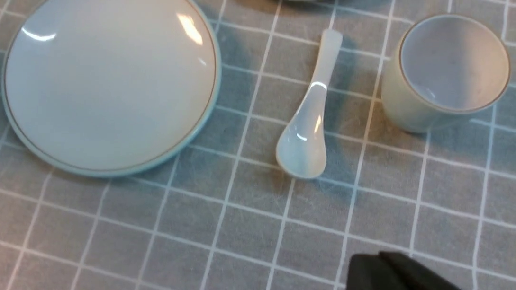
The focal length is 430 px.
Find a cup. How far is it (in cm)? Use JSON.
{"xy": [445, 82], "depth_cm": 34.8}
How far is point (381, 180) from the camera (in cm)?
34.9
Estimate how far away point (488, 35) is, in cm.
29.5
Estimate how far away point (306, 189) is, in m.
0.35
